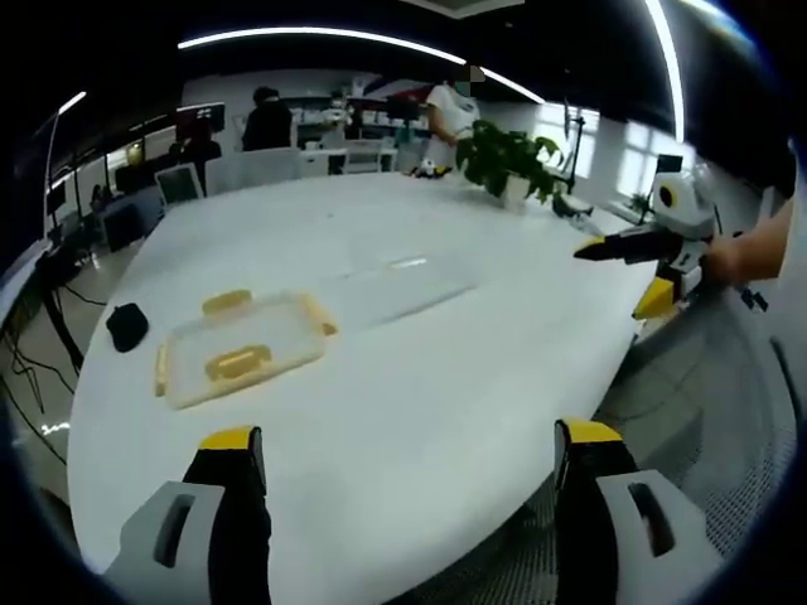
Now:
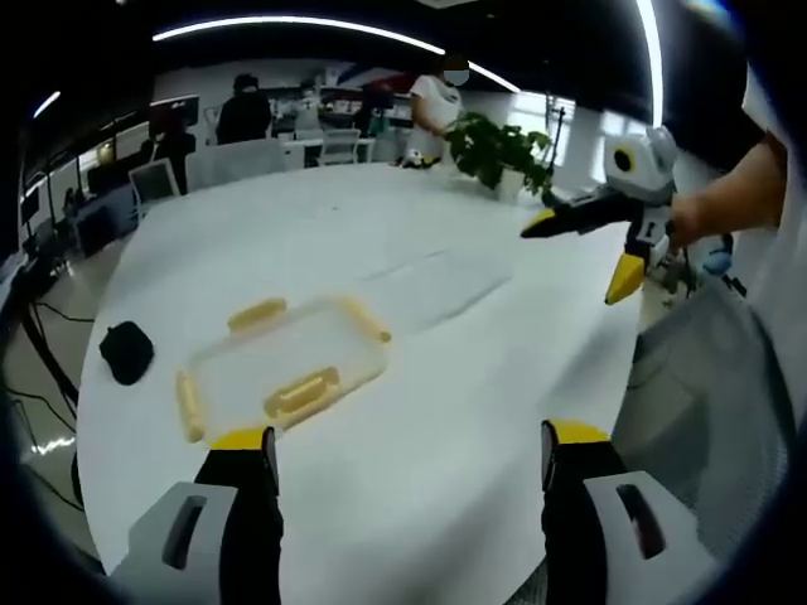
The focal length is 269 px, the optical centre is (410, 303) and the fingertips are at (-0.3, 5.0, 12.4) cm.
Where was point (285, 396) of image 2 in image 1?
[222, 363]
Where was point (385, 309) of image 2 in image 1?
[338, 306]
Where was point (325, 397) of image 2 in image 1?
[261, 371]
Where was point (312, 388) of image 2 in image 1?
[244, 360]
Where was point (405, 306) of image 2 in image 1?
[361, 305]
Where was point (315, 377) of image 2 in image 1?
[248, 351]
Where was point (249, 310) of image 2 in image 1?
[219, 297]
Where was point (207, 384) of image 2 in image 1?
[179, 353]
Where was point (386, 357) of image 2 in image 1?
[325, 346]
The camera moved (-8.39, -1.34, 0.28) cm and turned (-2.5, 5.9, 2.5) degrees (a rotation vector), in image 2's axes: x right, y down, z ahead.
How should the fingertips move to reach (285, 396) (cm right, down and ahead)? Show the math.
In image 1: (222, 363)
Lens distortion: too large to triangulate
Depth by eye ~ 15.4 cm
Right of the camera ~ -8.1 cm
Down from the camera ~ 6.1 cm
Offset = (right, down, depth) - fingertips = (-8.1, 6.1, 15.4) - (-0.3, 5.0, 12.4) = (-7.8, 1.1, 3.0) cm
If I closed now, would that point be between the fingertips? no
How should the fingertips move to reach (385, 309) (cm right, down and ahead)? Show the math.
In image 1: (338, 306)
Lens distortion: small
Corrected for the turn = (338, 306) rotated by (2.5, -5.9, -2.5) degrees = (307, 298)
Parallax in x = 307 - 385 = -78 px
Pixels from centre = 307 - 410 = -103 px
Depth = (focal length * move right - pixels from centre * move ahead) / parallax = (269 * (-8.39) - (-103) * 0.28) / (-78) = (-2256.91 - (-28.84)) / (-78) = -2228.07 / (-78) = 28.6 cm
Right of the camera = (x - centre x) * depth / focal length = (385 - 410) * 28.6 / 269 = -2.7 cm
Down from the camera = (y - centre y) * depth / focal length = (309 - 303) * 28.6 / 269 = 0.6 cm
Offset = (right, down, depth) - fingertips = (-2.7, 0.6, 28.6) - (-0.3, 5.0, 12.4) = (-2.4, -4.4, 16.2) cm
If I closed now, would that point be between the fingertips? no
